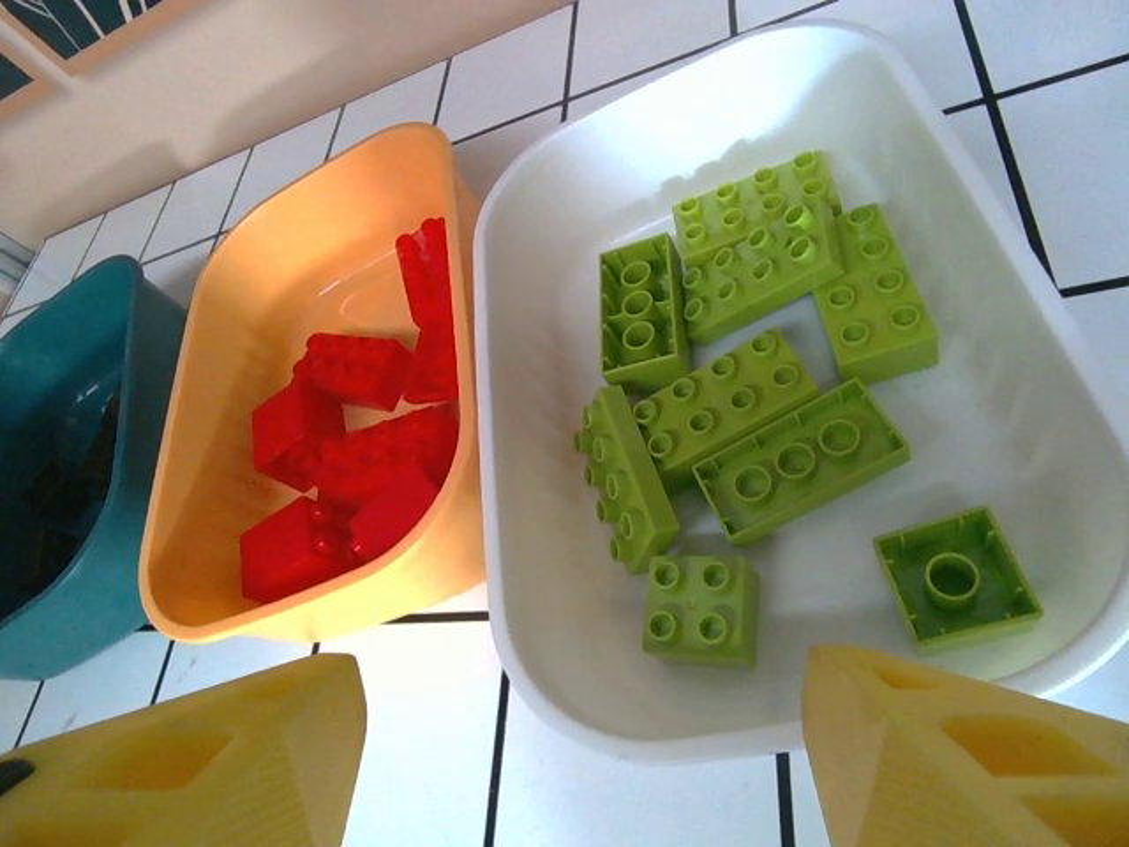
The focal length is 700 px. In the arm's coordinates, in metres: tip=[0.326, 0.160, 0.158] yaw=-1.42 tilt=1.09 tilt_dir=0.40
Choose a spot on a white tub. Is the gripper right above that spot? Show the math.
White tub: at (530, 581)
Where the gripper would land: (740, 762)
Gap right in the image ≈ -0.061 m
Gap up in the image ≈ 0.058 m
Image right, in the arm's axes = (cos(yaw), sin(yaw)) = (cos(-1.42), sin(-1.42)) = (0.150, -0.989)
Image up, in the arm's axes = (-sin(yaw), cos(yaw)) = (0.989, 0.150)
Move = gap right × image right + gap up × image up = -0.061 × (0.150, -0.989) + 0.058 × (0.989, 0.150) = (0.048, 0.069) m
Target = tip + move = (0.326, 0.160) + (0.048, 0.069) = (0.374, 0.229) m
Distance to move = √(0.048² + 0.069²) = 0.084 m
Lined up (within 0.02 m)? 0.084 ≥ 0.02, so no
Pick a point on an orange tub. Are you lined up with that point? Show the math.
Orange tub: at (212, 442)
Where the gripper would land: (740, 762)
Gap right in the image ≈ -0.237 m
Gap up in the image ≈ 0.158 m
Image right, in the arm's axes = (cos(yaw), sin(yaw)) = (cos(-1.42), sin(-1.42)) = (0.150, -0.989)
Image up, in the arm's axes = (-sin(yaw), cos(yaw)) = (0.989, 0.150)
Move = gap right × image right + gap up × image up = -0.237 × (0.150, -0.989) + 0.158 × (0.989, 0.150) = (0.121, 0.258) m
Target = tip + move = (0.326, 0.160) + (0.121, 0.258) = (0.447, 0.418) m
Distance to move = √(0.121² + 0.258²) = 0.285 m
Lined up (within 0.02 m)? 0.285 ≥ 0.02, so no
